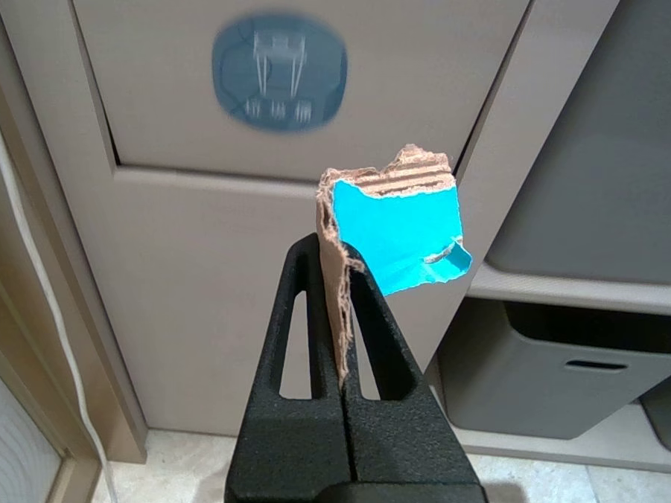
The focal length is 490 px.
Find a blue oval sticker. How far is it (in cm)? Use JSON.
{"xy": [278, 72], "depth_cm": 35.6}
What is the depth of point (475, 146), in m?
0.382
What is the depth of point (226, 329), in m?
0.603
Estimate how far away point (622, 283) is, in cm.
53.5
